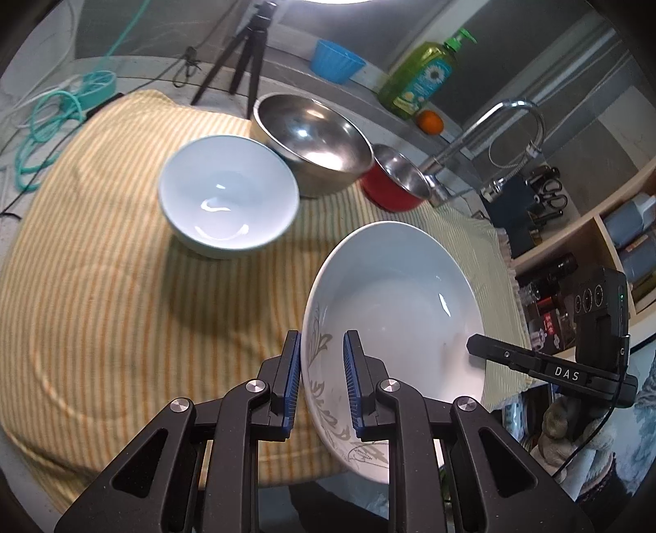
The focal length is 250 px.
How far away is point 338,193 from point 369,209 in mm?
49

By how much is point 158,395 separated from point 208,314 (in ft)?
0.249

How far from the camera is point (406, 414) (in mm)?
64

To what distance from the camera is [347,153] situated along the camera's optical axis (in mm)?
286

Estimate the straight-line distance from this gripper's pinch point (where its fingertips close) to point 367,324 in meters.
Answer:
0.050

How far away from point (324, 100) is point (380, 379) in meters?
0.510

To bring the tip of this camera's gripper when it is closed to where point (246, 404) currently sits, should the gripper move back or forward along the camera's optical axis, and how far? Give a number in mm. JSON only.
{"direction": "back", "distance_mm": 62}

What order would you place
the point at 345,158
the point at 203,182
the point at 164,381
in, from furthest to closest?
the point at 345,158 → the point at 203,182 → the point at 164,381

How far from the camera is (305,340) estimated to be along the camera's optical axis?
0.109 metres

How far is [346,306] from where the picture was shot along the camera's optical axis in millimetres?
159

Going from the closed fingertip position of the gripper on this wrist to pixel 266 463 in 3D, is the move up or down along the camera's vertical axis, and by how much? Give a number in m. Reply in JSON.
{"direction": "down", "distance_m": 0.112}

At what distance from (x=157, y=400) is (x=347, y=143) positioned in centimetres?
33.0

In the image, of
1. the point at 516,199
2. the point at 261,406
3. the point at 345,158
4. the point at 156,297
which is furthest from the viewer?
the point at 516,199

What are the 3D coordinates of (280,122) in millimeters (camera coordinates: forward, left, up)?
(252, 50, 173)

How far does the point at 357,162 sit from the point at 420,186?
0.453 feet

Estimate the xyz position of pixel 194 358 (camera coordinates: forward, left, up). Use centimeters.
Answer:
(16.0, 9.5, -6.3)

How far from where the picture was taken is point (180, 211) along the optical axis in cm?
16.1

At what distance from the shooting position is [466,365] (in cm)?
18.1

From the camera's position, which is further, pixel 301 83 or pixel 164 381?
pixel 301 83

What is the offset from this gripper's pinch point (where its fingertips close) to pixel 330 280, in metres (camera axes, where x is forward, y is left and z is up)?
(0.012, -0.004, 0.030)

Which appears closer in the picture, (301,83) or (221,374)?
(221,374)

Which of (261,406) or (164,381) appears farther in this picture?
(164,381)

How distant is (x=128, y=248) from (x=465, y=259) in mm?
515

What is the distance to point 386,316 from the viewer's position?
179 mm

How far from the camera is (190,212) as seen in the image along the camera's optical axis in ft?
0.578

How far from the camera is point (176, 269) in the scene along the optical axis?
179 mm

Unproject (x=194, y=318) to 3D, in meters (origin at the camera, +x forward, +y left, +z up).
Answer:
(0.172, 0.098, -0.035)
